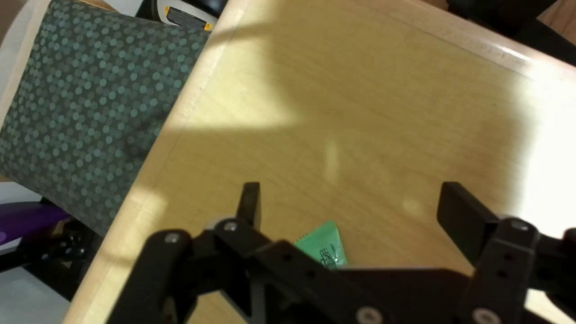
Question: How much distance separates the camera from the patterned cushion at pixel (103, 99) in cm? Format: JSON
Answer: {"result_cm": 59.4}

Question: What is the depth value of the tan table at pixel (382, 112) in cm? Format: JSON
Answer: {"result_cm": 23.5}

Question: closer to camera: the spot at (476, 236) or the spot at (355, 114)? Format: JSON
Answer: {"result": "spot at (476, 236)"}

